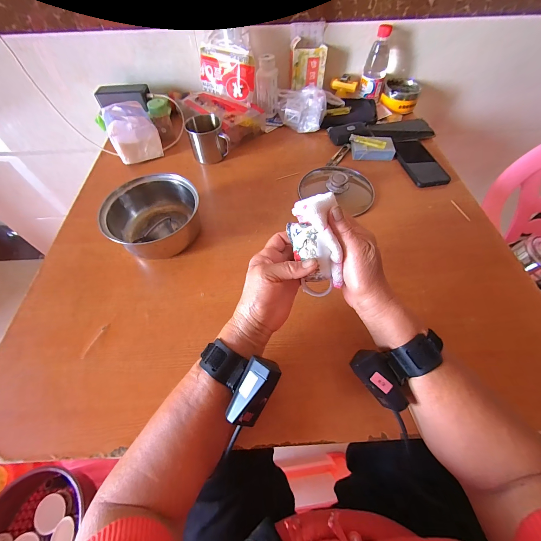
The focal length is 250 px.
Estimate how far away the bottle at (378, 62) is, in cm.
66.7
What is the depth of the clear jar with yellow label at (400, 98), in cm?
71.4
